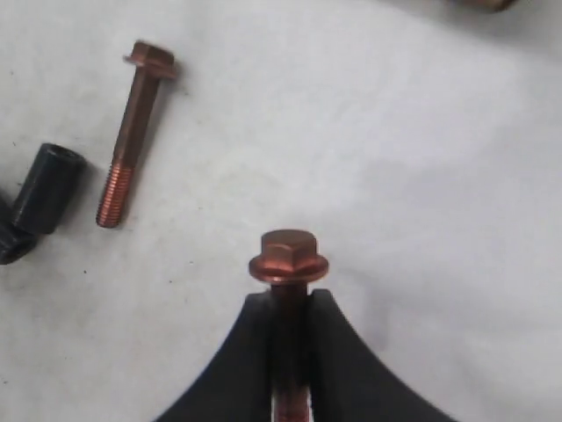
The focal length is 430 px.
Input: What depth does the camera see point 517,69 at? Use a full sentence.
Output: In this image, the depth of point 517,69 is roughly 0.156m.
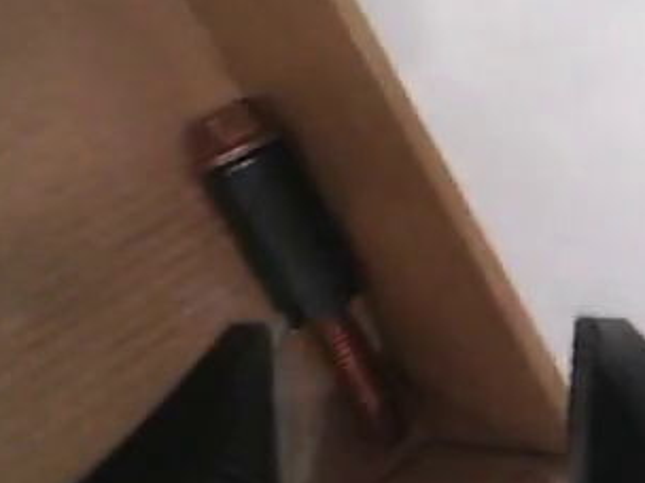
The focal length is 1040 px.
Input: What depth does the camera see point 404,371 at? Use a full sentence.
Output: In this image, the depth of point 404,371 is roughly 0.251m.
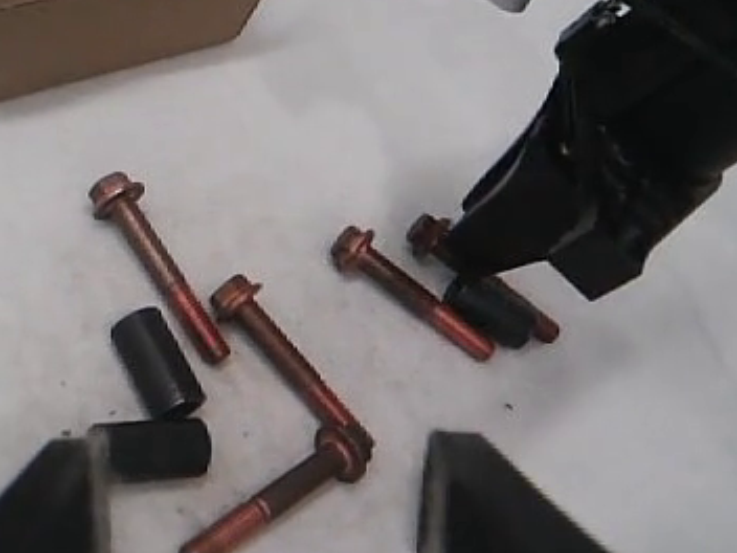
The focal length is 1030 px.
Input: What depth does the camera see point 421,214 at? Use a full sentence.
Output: In this image, the depth of point 421,214 is roughly 0.437m.
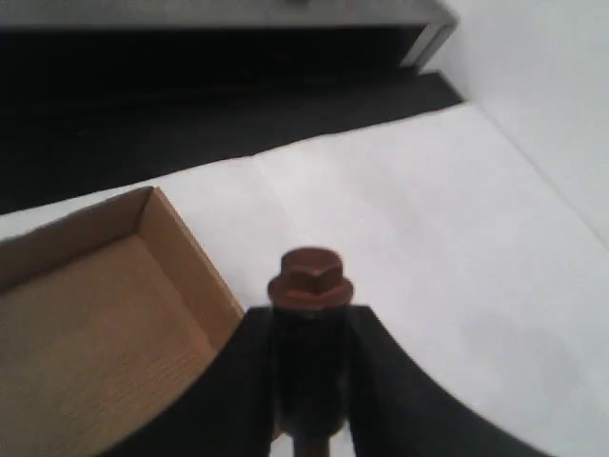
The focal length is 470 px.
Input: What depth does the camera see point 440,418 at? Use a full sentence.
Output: In this image, the depth of point 440,418 is roughly 0.070m.
